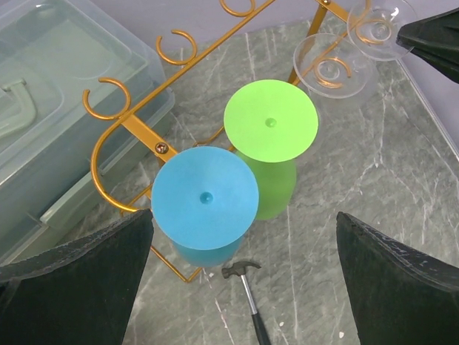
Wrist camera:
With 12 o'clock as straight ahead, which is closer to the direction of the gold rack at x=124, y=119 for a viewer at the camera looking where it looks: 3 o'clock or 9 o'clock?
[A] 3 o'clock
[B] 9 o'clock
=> [B] 9 o'clock
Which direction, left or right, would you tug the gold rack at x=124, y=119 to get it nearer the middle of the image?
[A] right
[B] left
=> [A] right
